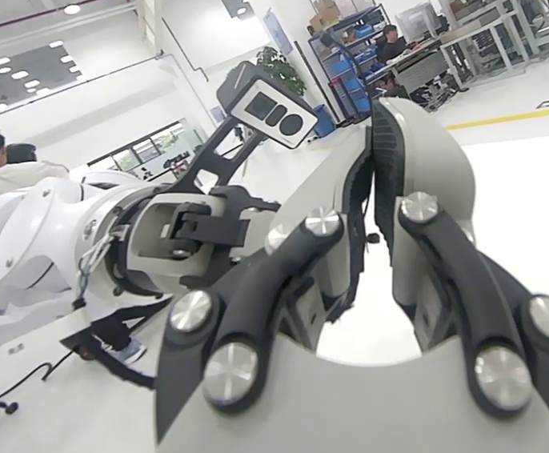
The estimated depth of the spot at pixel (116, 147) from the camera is 23.5 feet.
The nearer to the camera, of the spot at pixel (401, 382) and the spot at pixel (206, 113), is the spot at pixel (401, 382).
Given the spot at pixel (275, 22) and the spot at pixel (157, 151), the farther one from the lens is the spot at pixel (157, 151).
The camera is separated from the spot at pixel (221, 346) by 0.3 feet.
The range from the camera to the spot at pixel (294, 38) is 13.6 feet.
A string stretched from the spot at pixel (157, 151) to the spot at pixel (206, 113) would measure 3.6 feet.
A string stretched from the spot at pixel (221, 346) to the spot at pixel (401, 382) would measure 0.1 feet.
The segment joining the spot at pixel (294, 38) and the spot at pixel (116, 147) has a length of 14.1 feet.
